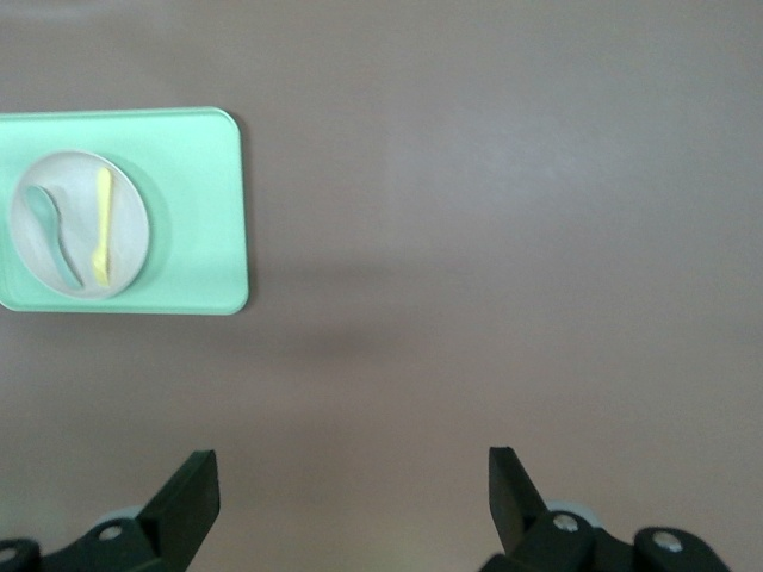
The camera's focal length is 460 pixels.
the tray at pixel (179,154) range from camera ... 59 cm
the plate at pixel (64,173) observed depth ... 61 cm
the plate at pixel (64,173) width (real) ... 19 cm
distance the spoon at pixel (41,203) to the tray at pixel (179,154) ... 20 cm
